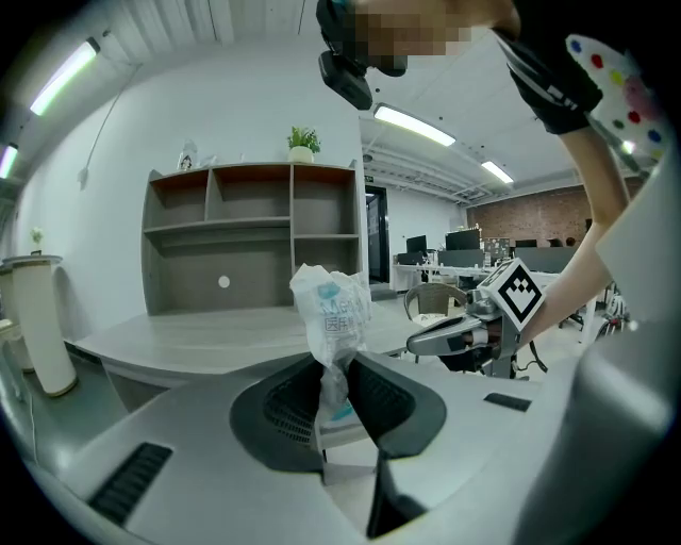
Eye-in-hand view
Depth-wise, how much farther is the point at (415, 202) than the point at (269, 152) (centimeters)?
357.5 centimeters
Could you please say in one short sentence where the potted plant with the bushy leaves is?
It is on top of the shelf unit that stands on the desk.
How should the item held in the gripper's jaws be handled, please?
Grip it gently to avoid tearing it.
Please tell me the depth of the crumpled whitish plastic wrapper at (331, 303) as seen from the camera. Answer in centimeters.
9.1 centimeters
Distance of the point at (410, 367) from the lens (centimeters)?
7.6 centimeters
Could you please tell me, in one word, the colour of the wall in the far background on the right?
Brown
